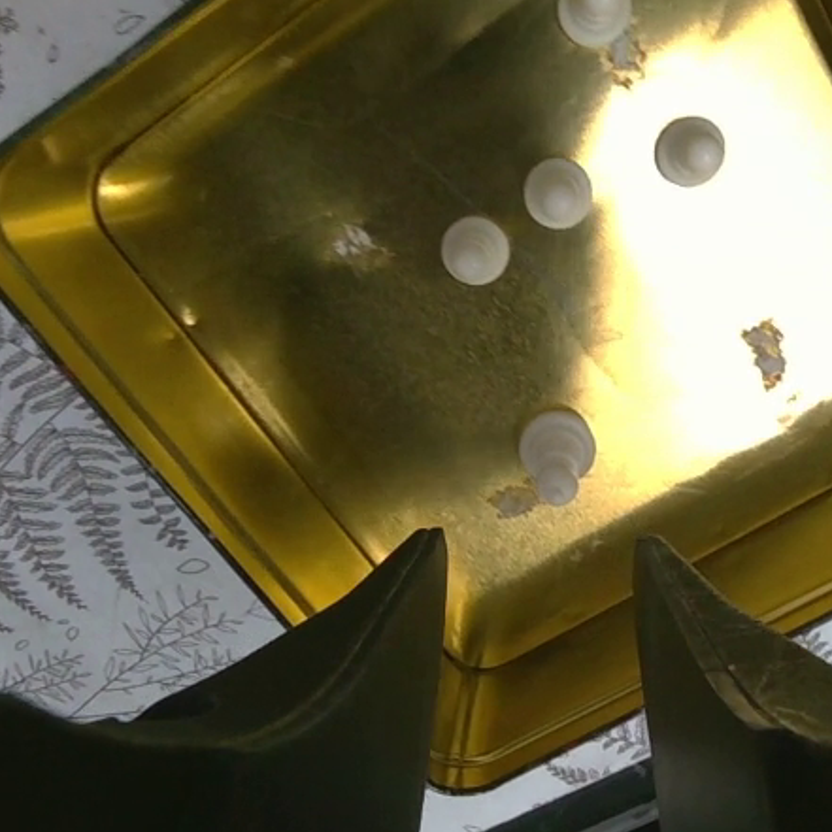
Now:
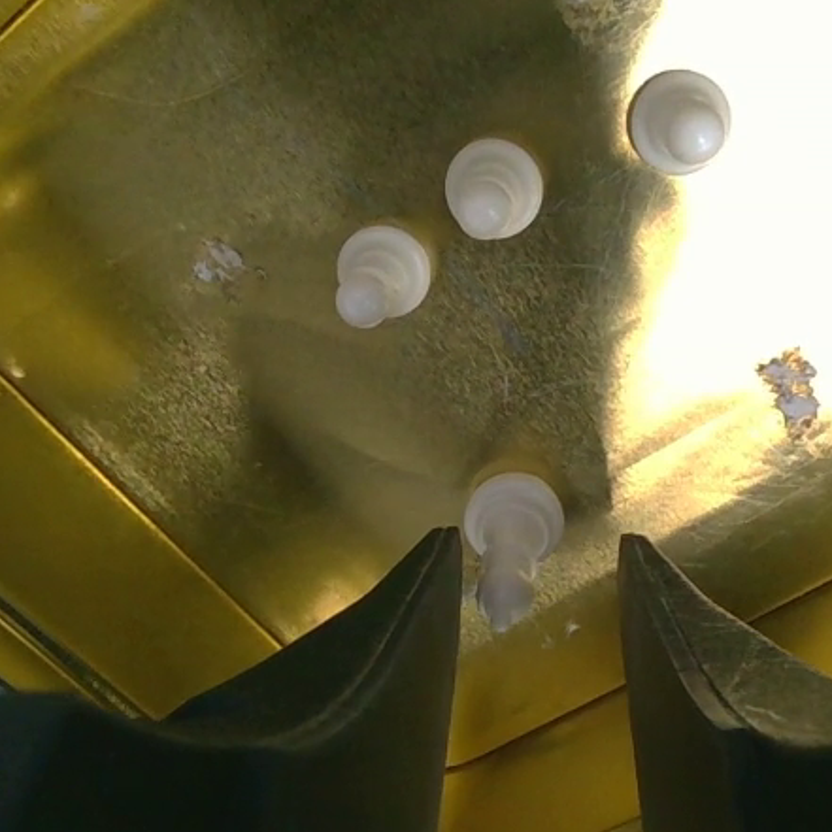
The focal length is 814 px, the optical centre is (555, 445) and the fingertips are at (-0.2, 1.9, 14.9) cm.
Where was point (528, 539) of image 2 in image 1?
[570, 460]
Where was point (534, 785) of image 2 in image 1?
[555, 677]
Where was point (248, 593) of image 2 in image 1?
[343, 510]
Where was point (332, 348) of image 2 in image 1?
[430, 307]
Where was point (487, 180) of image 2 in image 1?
[556, 186]
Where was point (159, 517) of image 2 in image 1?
[280, 442]
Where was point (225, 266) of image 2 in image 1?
[357, 244]
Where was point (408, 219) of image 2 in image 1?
[494, 213]
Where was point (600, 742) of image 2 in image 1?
[612, 642]
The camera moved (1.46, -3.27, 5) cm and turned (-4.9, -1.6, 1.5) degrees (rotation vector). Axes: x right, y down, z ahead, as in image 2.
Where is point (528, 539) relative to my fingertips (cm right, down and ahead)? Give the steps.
In image 1: (570, 460)
Lens distortion: small
With the camera's turn undone = (570, 460) rotated by (4.9, 1.6, -1.5) degrees = (592, 390)
Parallax in y = 390 − 539 = -149 px
Pixels from centre = 390 − 445 = -55 px
Depth = (focal length × move down − pixels from centre × move ahead) ÷ parallax = (814 × (-3.27) − (-55) × 5) ÷ (-149) = (-2661.78 − (-275)) ÷ (-149) = -2386.78 ÷ (-149) = 16.0 cm
Right of the camera = (x − centre x) × depth ÷ focal length = (528 − 555) × 16.0 ÷ 814 = -0.5 cm
Down from the camera = (y − centre y) × depth ÷ focal length = (539 − 445) × 16.0 ÷ 814 = 1.8 cm
From the fingertips = (right, down, depth) − fingertips = (-0.5, 1.8, 16.0) − (-0.2, 1.9, 14.9) = (-0.3, -0.1, 1.1) cm
Between the fingers? maybe
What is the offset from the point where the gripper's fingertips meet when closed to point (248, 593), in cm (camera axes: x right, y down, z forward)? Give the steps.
In image 1: (343, 510)
Lens distortion: small
With the camera's turn undone = (343, 510) rotated by (4.9, 1.6, -1.5) degrees = (369, 445)
Parallax in y = 445 − 593 = -148 px
Pixels from centre = 445 − 445 = 0 px
Depth = (focal length × move down − pixels from centre × move ahead) ÷ parallax = (814 × (-3.27) − 0 × 5) ÷ (-148) = (-2661.78 − 0) ÷ (-148) = -2661.78 ÷ (-148) = 18.0 cm
Right of the camera = (x − centre x) × depth ÷ focal length = (248 − 555) × 18.0 ÷ 814 = -6.8 cm
Down from the camera = (y − centre y) × depth ÷ focal length = (593 − 445) × 18.0 ÷ 814 = 3.3 cm
From the fingertips = (right, down, depth) − fingertips = (-6.8, 3.3, 18.0) − (-0.2, 1.9, 14.9) = (-6.6, 1.4, 3.1) cm
Between the fingers? no
